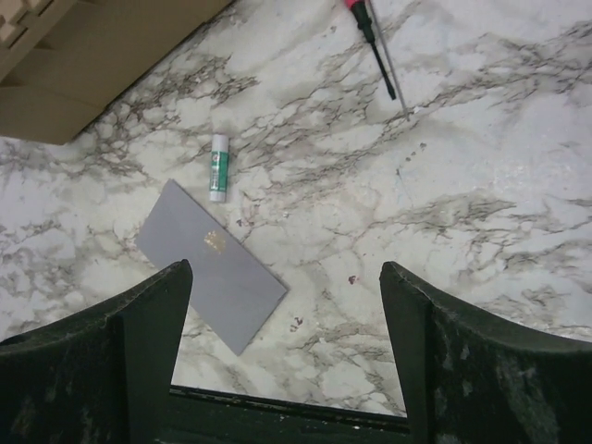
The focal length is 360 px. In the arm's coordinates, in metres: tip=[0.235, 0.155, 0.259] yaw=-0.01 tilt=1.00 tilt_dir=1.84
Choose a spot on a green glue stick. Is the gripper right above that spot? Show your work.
Green glue stick: pixel (218, 170)
Where the gripper would land: (389, 257)
Offset right in the picture ≈ -0.197 m
Offset up in the picture ≈ 0.106 m
Picture right, in the arm's axes = (cos(yaw), sin(yaw)) = (cos(-0.01), sin(-0.01)) = (1.000, -0.010)
Picture up, in the arm's axes = (-sin(yaw), cos(yaw)) = (0.010, 1.000)
Move = offset right × picture right + offset up × picture up = -0.197 × (1.000, -0.010) + 0.106 × (0.010, 1.000) = (-0.196, 0.108) m
Goal = tip + move = (0.235, 0.155) + (-0.196, 0.108) = (0.039, 0.263) m
Length of the move = √((-0.196)² + 0.108²) = 0.224 m
Lined up (within 0.02 m)? 0.224 ≥ 0.02, so no
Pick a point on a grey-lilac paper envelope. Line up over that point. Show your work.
Grey-lilac paper envelope: pixel (235, 293)
Where the gripper would land: (389, 257)
Offset right in the picture ≈ -0.185 m
Offset up in the picture ≈ -0.043 m
Picture right, in the arm's axes = (cos(yaw), sin(yaw)) = (cos(-0.01), sin(-0.01)) = (1.000, -0.010)
Picture up, in the arm's axes = (-sin(yaw), cos(yaw)) = (0.010, 1.000)
Move = offset right × picture right + offset up × picture up = -0.185 × (1.000, -0.010) + (-0.043) × (0.010, 1.000) = (-0.185, -0.041) m
Goal = tip + move = (0.235, 0.155) + (-0.185, -0.041) = (0.050, 0.114) m
Length of the move = √((-0.185)² + (-0.041)²) = 0.189 m
Lined up before the move (within 0.02 m)? 0.189 ≥ 0.02, so no
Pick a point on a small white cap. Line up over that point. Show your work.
Small white cap: pixel (218, 141)
Where the gripper would land: (389, 257)
Offset right in the picture ≈ -0.194 m
Offset up in the picture ≈ 0.142 m
Picture right, in the arm's axes = (cos(yaw), sin(yaw)) = (cos(-0.01), sin(-0.01)) = (1.000, -0.010)
Picture up, in the arm's axes = (-sin(yaw), cos(yaw)) = (0.010, 1.000)
Move = offset right × picture right + offset up × picture up = -0.194 × (1.000, -0.010) + 0.142 × (0.010, 1.000) = (-0.193, 0.144) m
Goal = tip + move = (0.235, 0.155) + (-0.193, 0.144) = (0.042, 0.299) m
Length of the move = √((-0.193)² + 0.144²) = 0.241 m
Lined up before the move (within 0.02 m)? 0.241 ≥ 0.02, so no
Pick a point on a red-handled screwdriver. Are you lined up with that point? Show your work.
Red-handled screwdriver: pixel (361, 18)
Where the gripper would land: (389, 257)
Offset right in the picture ≈ -0.016 m
Offset up in the picture ≈ 0.250 m
Picture right, in the arm's axes = (cos(yaw), sin(yaw)) = (cos(-0.01), sin(-0.01)) = (1.000, -0.010)
Picture up, in the arm's axes = (-sin(yaw), cos(yaw)) = (0.010, 1.000)
Move = offset right × picture right + offset up × picture up = -0.016 × (1.000, -0.010) + 0.250 × (0.010, 1.000) = (-0.013, 0.250) m
Goal = tip + move = (0.235, 0.155) + (-0.013, 0.250) = (0.222, 0.405) m
Length of the move = √((-0.013)² + 0.250²) = 0.250 m
Lined up (within 0.02 m)? 0.250 ≥ 0.02, so no
